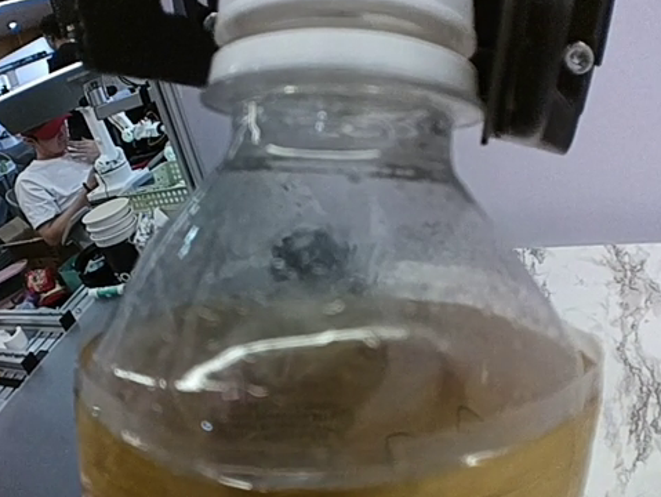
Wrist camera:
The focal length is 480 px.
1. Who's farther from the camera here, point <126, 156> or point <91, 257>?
Point <126, 156>.
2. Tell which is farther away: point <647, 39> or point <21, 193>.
Point <21, 193>.
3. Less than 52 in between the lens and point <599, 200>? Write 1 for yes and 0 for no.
1
